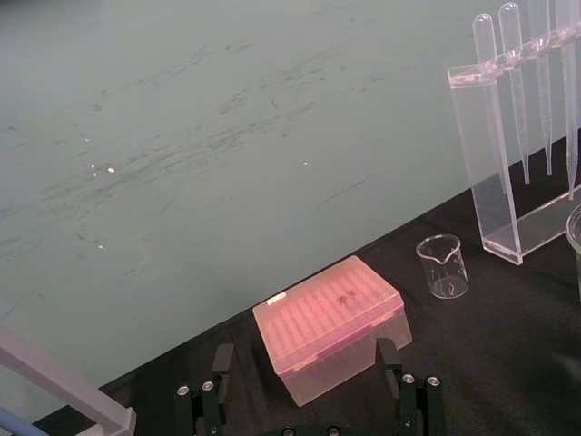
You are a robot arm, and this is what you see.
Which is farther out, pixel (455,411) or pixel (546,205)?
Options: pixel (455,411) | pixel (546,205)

pixel (546,205)

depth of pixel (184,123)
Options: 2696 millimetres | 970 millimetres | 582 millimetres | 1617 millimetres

582 millimetres

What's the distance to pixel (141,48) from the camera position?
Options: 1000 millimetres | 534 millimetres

534 millimetres

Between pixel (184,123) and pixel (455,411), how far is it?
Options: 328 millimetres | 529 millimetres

529 millimetres

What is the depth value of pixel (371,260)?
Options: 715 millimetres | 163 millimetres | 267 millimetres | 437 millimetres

437 millimetres

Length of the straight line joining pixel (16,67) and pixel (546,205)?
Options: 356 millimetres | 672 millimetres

672 millimetres

